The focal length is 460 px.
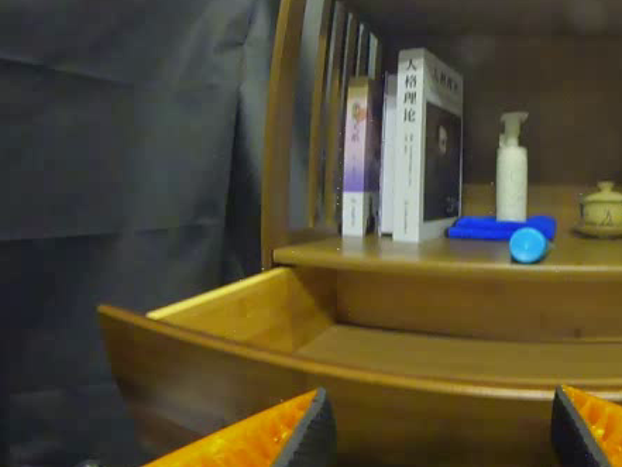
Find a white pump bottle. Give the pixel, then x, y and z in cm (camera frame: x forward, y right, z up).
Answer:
(514,168), at (57.4, 27.1, 10.0)

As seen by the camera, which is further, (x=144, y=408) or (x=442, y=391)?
(x=144, y=408)

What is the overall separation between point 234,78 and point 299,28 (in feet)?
2.409

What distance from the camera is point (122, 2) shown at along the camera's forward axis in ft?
2.920

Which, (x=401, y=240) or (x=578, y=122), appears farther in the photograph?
(x=578, y=122)

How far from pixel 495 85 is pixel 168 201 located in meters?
0.734

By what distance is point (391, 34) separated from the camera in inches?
27.58

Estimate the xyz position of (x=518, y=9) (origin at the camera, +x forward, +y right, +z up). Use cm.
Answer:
(52.9, 27.3, 36.5)

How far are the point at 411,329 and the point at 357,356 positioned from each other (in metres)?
0.099

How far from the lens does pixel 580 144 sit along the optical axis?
0.620 metres

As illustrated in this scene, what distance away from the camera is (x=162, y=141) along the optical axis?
101.0 cm

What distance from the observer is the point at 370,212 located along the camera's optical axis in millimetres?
614

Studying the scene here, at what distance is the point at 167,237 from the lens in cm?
100.8

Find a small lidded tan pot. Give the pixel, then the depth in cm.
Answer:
(605, 208), 50.4 cm

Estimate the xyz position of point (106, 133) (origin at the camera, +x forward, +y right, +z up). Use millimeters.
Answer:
(914, -457, 229)

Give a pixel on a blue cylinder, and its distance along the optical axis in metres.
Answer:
(529, 243), 0.358 metres

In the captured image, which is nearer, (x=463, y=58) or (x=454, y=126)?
(x=454, y=126)

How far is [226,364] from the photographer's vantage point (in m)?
0.247

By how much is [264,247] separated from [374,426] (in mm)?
276

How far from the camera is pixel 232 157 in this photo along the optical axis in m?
1.139
